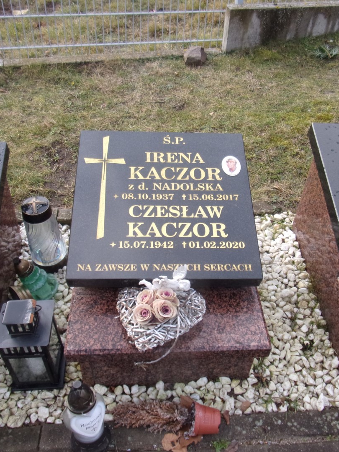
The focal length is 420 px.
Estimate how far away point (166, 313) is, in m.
1.185
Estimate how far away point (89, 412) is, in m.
1.125
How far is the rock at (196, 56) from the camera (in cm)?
291.0
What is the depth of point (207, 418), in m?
1.209
